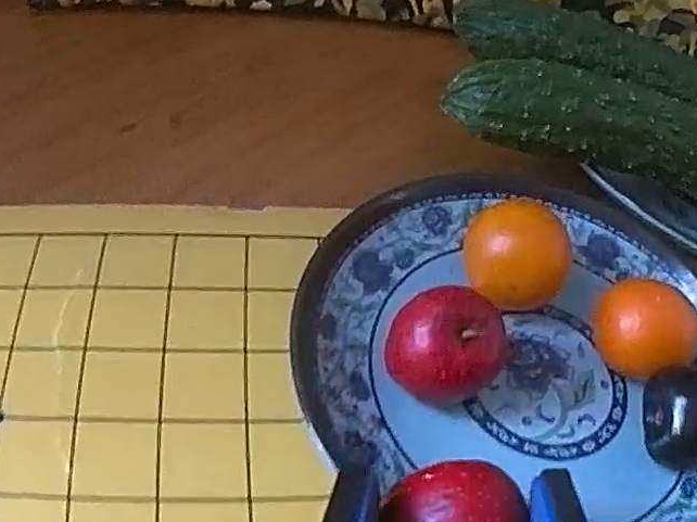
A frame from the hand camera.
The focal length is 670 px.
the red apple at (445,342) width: 3.1cm
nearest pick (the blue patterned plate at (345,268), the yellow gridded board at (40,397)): the yellow gridded board
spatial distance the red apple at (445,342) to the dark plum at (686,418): 7.1cm
